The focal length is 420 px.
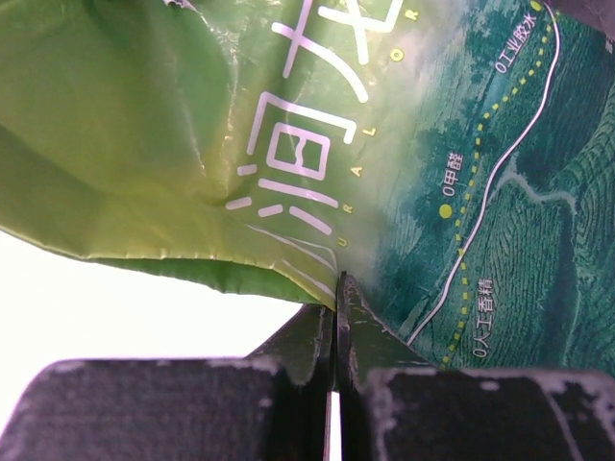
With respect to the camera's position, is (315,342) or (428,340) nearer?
(315,342)

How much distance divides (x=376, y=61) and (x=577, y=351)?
12.2 cm

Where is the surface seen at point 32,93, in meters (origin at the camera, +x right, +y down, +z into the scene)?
(-0.088, -0.044, 0.141)

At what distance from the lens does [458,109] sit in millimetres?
141

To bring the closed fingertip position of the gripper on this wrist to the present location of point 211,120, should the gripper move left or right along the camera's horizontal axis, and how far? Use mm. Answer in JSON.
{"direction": "left", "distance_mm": 44}

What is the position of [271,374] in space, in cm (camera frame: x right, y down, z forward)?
(-0.3, 1.2, 3.5)

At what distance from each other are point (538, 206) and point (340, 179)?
70mm

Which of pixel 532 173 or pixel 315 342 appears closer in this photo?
pixel 315 342

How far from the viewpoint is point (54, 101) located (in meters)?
0.142

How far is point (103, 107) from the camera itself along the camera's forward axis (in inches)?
5.72

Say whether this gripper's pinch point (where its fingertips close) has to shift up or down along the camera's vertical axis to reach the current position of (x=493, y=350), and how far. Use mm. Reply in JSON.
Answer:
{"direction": "down", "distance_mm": 21}

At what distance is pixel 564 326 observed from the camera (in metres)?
0.135

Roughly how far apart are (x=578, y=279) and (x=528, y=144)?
0.167 ft

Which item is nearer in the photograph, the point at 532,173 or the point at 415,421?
the point at 415,421

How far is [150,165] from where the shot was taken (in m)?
0.146

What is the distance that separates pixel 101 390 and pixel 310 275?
0.096 metres

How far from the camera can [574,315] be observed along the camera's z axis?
0.445 ft

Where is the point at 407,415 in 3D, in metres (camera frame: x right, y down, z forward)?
(0.008, 0.014, 0.031)

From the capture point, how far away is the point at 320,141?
143 mm

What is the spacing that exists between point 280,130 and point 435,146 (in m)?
0.054

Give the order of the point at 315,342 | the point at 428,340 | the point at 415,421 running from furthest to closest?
the point at 428,340 → the point at 315,342 → the point at 415,421

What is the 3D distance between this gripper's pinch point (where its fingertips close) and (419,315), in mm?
31

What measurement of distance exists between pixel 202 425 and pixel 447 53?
14.5cm

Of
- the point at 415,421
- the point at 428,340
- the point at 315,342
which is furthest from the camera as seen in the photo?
the point at 428,340

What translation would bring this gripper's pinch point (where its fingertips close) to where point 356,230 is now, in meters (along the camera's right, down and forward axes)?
(0.006, -0.019, -0.007)

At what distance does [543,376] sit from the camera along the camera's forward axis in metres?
0.032

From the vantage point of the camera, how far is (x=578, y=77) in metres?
0.143
